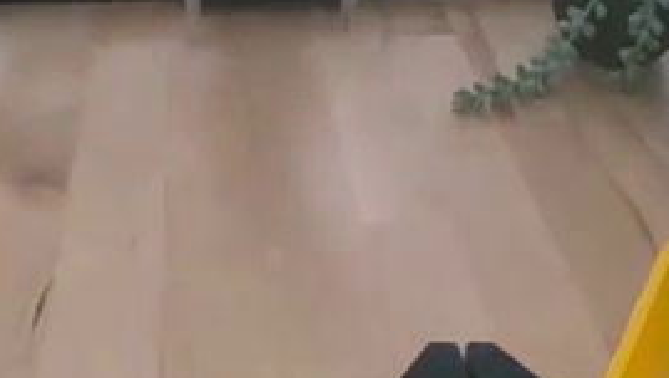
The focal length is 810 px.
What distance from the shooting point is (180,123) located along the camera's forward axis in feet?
1.499

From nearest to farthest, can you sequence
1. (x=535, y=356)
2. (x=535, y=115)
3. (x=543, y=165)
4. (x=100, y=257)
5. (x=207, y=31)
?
(x=535, y=356) < (x=100, y=257) < (x=543, y=165) < (x=535, y=115) < (x=207, y=31)

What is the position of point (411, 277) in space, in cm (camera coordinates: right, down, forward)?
(3.6, 4.1, 36.5)

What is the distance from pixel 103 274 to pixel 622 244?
9.64 inches

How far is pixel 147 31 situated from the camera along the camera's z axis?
0.540 m

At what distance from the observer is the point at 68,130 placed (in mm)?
449

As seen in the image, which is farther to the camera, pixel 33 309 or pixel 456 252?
pixel 456 252

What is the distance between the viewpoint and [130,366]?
1.051 feet

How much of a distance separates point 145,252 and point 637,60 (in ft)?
1.032

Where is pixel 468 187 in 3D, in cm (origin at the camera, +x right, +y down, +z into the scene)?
(7.1, 0.0, 41.9)

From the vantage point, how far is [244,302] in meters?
0.350

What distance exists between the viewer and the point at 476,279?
0.365 metres

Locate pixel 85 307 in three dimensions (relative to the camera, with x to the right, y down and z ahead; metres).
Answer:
(-0.105, 0.051, 0.346)

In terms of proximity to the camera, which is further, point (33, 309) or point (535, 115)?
point (535, 115)

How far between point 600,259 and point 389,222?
10.4 cm

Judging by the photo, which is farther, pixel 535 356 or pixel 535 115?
pixel 535 115

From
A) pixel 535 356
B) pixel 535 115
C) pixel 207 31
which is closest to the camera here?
pixel 535 356

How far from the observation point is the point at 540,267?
1.220ft

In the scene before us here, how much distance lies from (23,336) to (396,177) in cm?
19.5

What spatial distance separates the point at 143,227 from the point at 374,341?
128 mm

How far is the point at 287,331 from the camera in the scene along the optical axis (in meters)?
0.338

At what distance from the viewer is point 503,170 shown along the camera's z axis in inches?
17.01

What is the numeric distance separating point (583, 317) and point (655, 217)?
0.088 m
